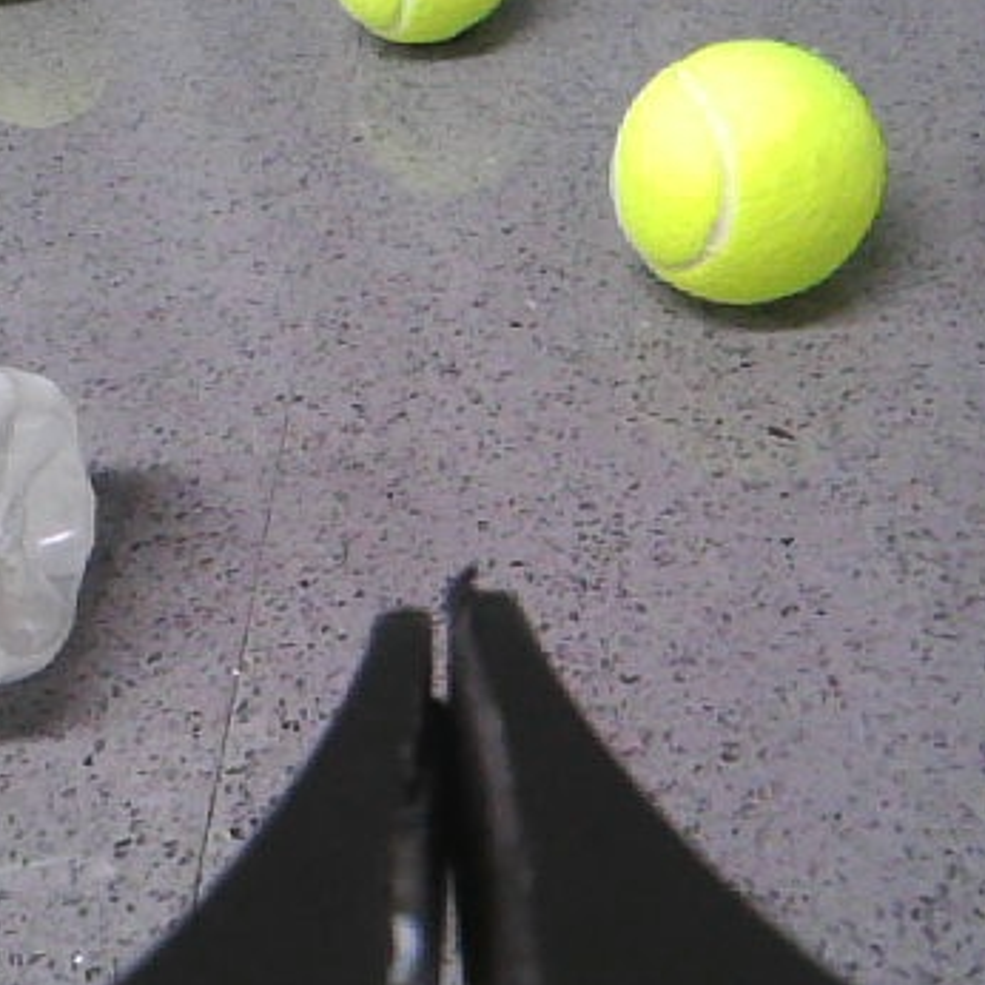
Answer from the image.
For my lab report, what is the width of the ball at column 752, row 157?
The real width of the ball at column 752, row 157 is roughly 7 cm.
